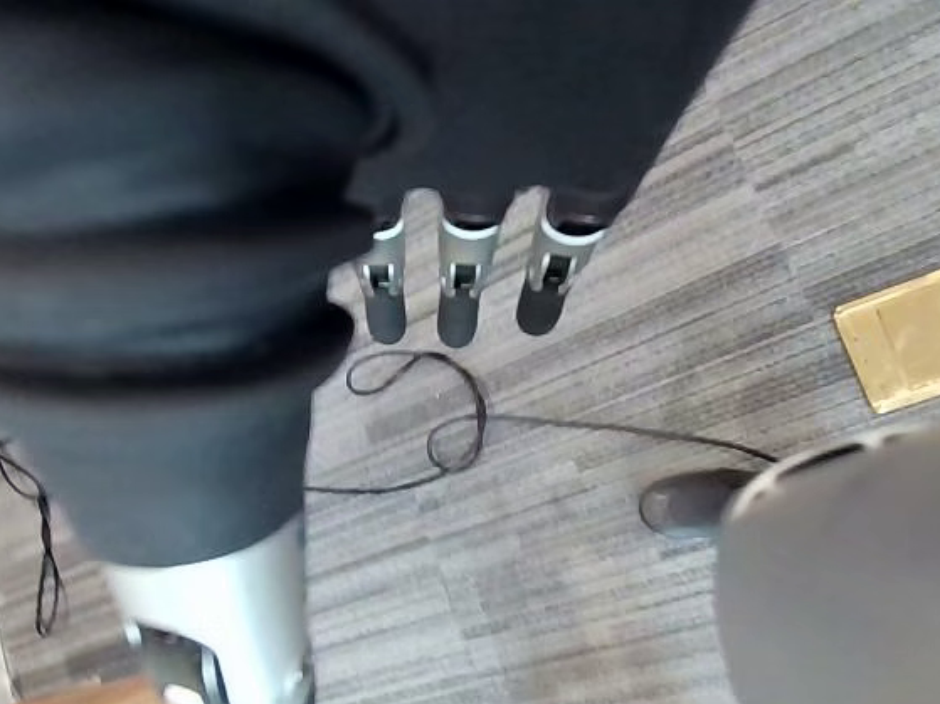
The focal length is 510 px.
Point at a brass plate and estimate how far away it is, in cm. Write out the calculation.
Pixel: (918, 333)
Opposite edges: (896, 286), (937, 396)
Apparent size = √((937 − 896)² + (396 − 286)²) = 117 px
Actual size ≈ 12.2 cm
Distance from the camera = focal length × actual size ÷ apparent size = 510 × 12.2 ÷ 117 = 53.2 cm
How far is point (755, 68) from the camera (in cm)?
59.3
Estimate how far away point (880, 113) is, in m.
0.55
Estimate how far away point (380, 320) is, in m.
0.17
